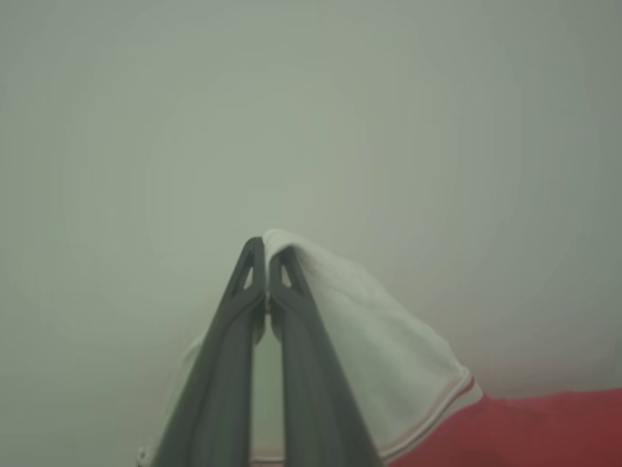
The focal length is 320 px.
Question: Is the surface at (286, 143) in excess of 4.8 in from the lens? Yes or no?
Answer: Yes

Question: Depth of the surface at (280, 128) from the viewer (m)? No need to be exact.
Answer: Approx. 0.20 m

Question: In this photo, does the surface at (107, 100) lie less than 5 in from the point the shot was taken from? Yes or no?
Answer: No

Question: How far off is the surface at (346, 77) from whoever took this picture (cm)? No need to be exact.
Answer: Approx. 21 cm

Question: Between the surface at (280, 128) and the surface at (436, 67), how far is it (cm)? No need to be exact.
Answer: Approx. 11 cm

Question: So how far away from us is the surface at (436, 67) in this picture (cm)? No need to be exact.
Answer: Approx. 21 cm

